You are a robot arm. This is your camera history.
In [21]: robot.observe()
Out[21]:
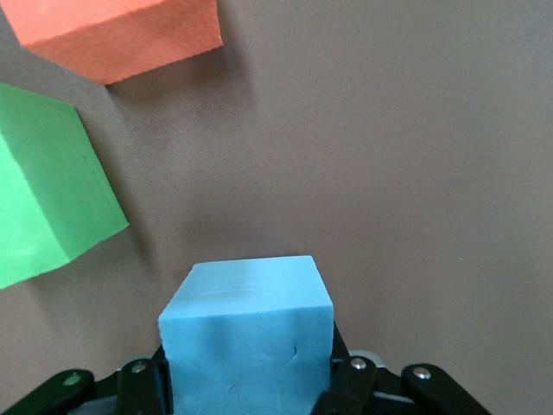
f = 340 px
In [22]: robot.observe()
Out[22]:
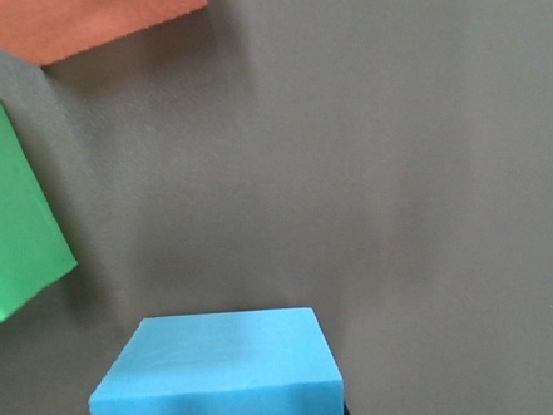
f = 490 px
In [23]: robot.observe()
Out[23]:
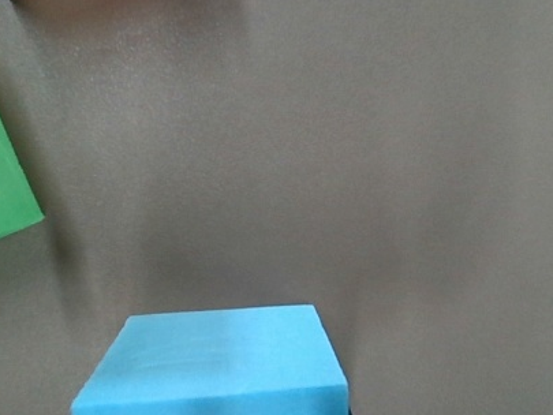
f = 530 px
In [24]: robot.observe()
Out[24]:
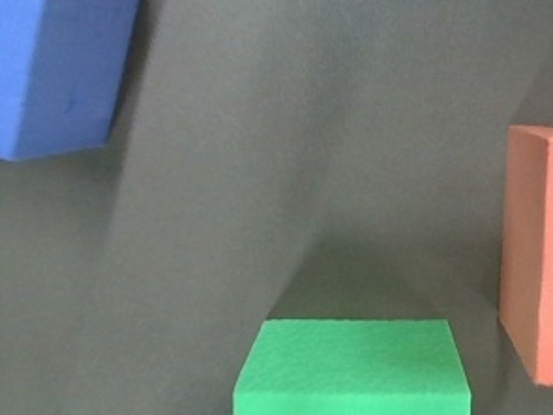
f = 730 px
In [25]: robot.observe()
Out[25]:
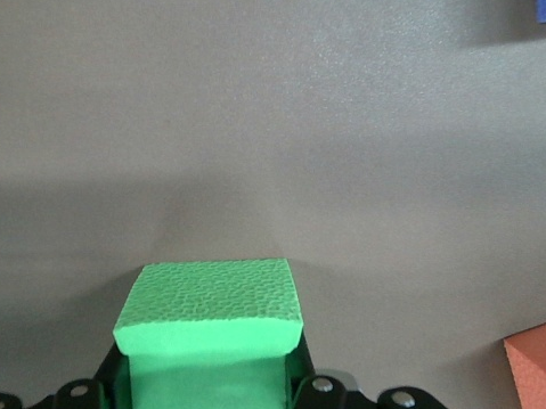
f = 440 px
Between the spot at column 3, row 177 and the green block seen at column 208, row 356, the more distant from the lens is the spot at column 3, row 177.
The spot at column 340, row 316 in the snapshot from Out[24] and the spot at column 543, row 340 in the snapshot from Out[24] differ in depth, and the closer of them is the spot at column 543, row 340 in the snapshot from Out[24].
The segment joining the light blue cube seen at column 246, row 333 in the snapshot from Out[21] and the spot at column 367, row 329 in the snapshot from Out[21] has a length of 9.9 centimeters.
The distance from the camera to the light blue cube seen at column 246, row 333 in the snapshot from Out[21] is 11.6 centimeters.
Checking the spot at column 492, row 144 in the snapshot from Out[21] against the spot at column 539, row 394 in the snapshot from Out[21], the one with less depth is the spot at column 492, row 144 in the snapshot from Out[21].
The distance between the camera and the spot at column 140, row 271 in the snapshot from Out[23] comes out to 16.8 centimeters.
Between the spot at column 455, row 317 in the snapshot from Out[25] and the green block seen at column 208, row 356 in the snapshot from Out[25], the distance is 12.3 centimeters.
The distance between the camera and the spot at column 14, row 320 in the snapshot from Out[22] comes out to 16.5 centimeters.
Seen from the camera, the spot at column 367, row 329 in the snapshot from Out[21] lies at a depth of 18.9 centimeters.
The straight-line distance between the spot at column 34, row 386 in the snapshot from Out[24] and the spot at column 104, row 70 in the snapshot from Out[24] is 11.0 centimeters.
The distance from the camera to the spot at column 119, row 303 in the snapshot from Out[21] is 17.0 centimeters.
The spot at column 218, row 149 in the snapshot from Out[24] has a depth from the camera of 23.6 centimeters.
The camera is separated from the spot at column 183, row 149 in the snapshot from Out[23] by 16.4 centimeters.
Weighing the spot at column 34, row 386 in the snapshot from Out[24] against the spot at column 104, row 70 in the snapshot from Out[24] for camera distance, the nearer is the spot at column 104, row 70 in the snapshot from Out[24].
